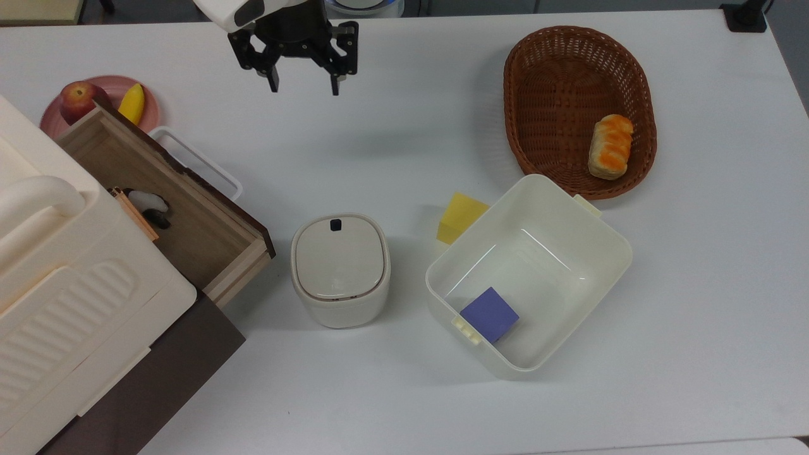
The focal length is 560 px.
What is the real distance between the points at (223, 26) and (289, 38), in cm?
8.7
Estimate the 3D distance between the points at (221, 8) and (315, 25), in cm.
10.9
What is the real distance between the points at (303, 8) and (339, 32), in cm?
7.0
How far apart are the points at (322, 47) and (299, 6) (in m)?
0.081
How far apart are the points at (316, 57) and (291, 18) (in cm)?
8.2
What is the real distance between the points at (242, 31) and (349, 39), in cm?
11.8
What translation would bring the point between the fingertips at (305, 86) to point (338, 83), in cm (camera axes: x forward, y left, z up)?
-1.8, -4.3, -0.2
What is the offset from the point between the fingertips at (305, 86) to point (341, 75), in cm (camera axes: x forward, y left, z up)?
-3.4, -4.9, 0.4
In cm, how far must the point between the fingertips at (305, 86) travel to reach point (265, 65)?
6.5
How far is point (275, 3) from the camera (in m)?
0.514
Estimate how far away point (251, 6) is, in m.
0.504
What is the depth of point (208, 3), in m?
0.496
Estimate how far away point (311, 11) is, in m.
0.555
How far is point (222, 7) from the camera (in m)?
0.492
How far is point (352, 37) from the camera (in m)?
0.608
